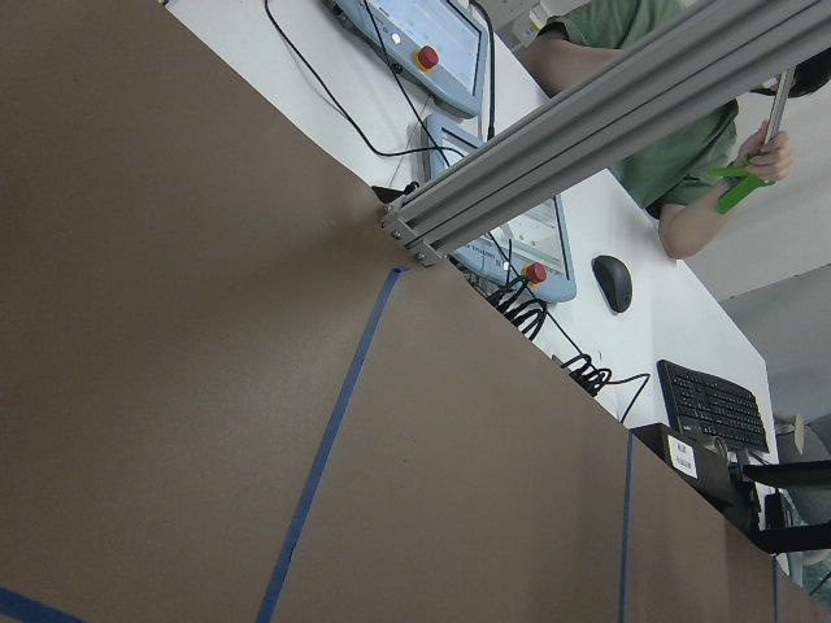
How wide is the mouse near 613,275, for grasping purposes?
I'd say 2.3 in.
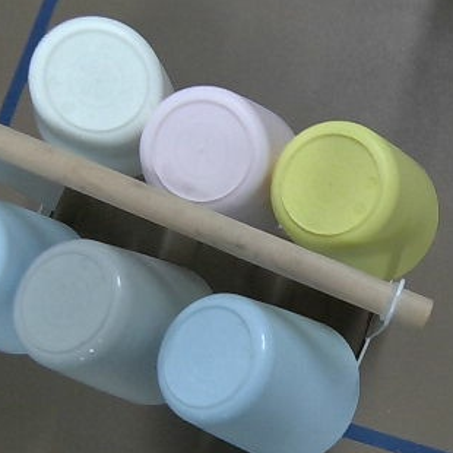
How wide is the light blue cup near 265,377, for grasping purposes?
I'd say 2.5 in.
